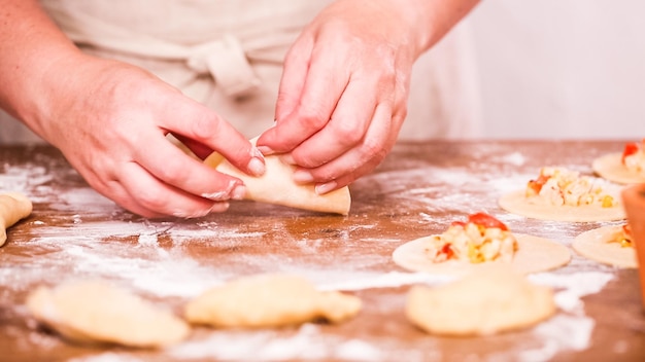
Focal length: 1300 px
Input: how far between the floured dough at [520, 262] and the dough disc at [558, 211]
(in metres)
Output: 0.149 metres
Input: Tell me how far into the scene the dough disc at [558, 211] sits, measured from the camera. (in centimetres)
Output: 104.2 centimetres
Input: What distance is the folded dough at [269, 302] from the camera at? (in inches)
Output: 31.7 inches
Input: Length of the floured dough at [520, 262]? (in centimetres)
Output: 12.5 centimetres
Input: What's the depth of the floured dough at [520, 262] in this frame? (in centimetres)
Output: 90.6 centimetres
